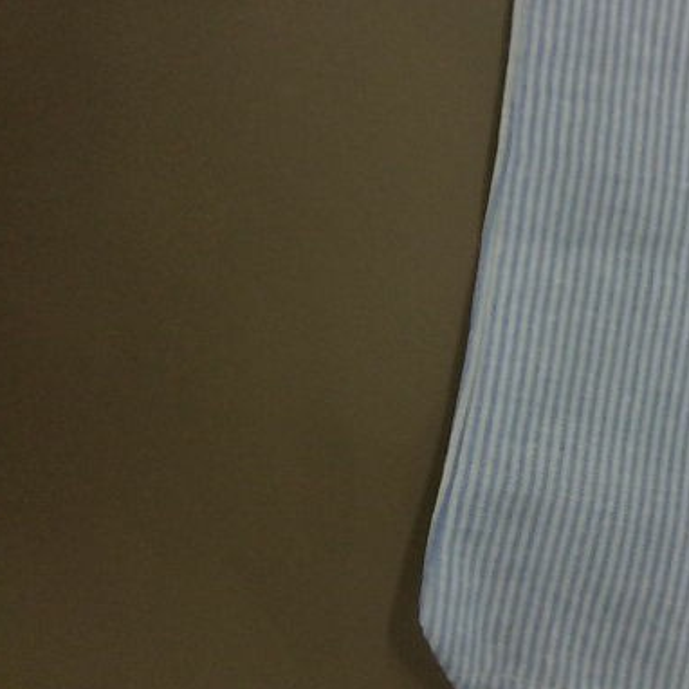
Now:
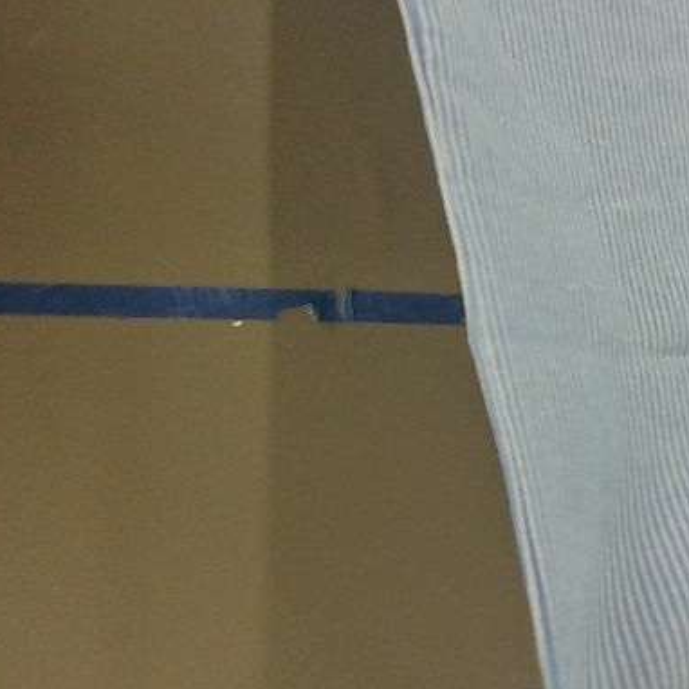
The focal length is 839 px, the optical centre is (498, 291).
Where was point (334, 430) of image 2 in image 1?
out of view
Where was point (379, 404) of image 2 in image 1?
out of view
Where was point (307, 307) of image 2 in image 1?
out of view
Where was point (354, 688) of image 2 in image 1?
out of view
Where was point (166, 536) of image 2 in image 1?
out of view
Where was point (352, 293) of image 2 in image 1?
out of view
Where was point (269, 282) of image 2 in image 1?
out of view
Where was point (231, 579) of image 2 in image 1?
out of view
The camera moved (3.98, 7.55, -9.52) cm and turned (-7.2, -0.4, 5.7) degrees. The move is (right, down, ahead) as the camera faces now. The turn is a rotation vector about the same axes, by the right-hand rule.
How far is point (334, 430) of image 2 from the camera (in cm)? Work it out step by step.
In image 1: out of view, so can't triangulate
Estimated depth: about 26.1 cm
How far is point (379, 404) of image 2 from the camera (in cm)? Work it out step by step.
In image 1: out of view, so can't triangulate
Estimated depth: about 26.1 cm
